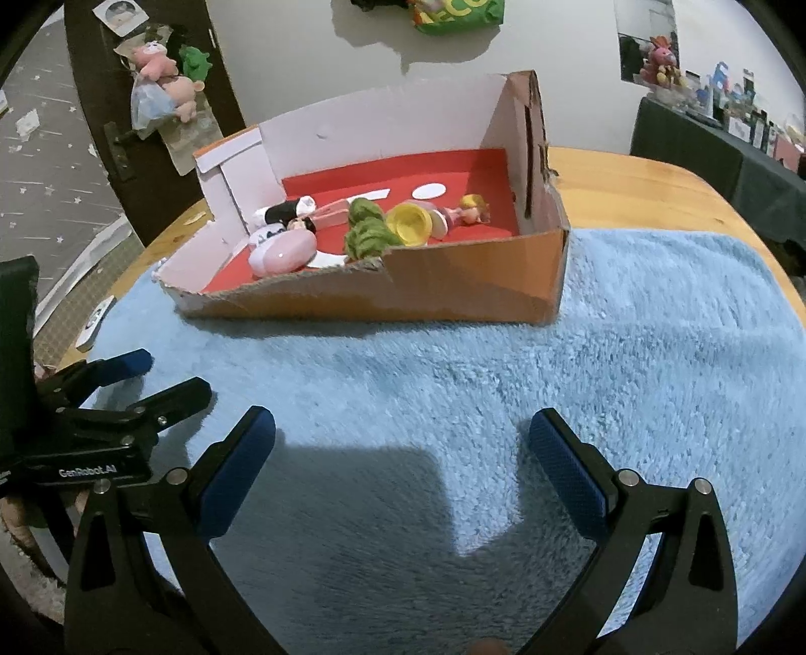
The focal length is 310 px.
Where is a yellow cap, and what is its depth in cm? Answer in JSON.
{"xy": [409, 221], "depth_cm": 20.9}
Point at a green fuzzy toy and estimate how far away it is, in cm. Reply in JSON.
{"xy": [367, 237], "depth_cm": 17.8}
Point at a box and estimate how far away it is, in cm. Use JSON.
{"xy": [505, 280], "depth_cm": 12.6}
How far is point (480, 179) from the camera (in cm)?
27.2
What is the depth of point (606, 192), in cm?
24.7
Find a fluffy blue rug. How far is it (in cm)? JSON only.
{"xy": [401, 521], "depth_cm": 10.0}
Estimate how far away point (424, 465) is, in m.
0.12
